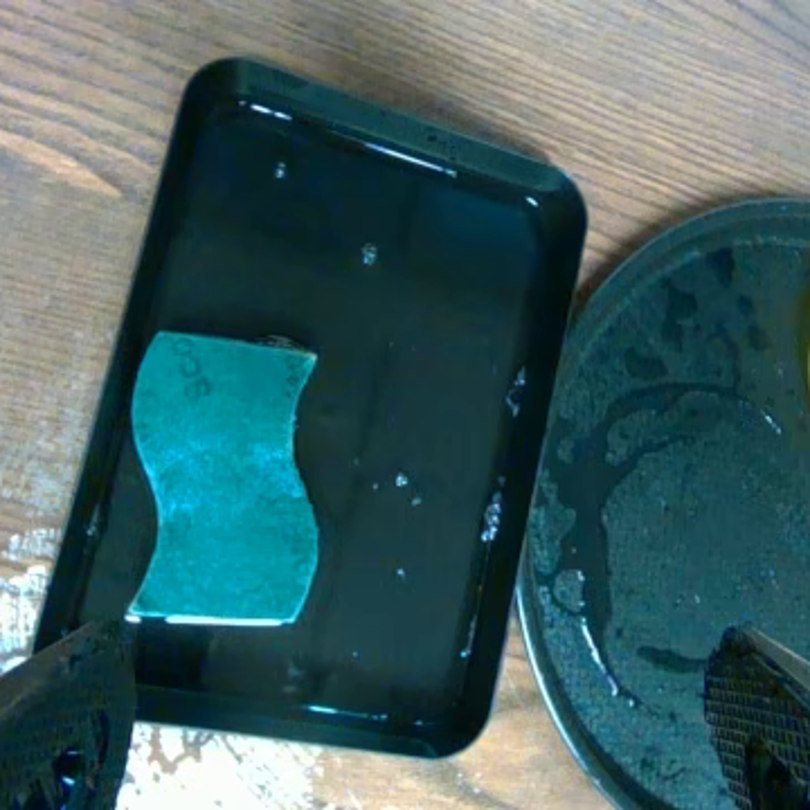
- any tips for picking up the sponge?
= Pinch it gently across its narrow sides, since it's soft and may be wet.
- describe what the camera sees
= A teal wavy-edged sponge sits in a wet black rectangular tray next to a dark round tray on a worn wooden surface, with gripper fingers at the bottom corners.
- Find the left/right offset of the round tray seen at (712, 588) relative to the tips of the gripper. I need it in metres. Digits only. Use signs: + is right.
= +0.155
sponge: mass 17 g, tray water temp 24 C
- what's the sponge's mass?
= 17 g
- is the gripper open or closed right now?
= open
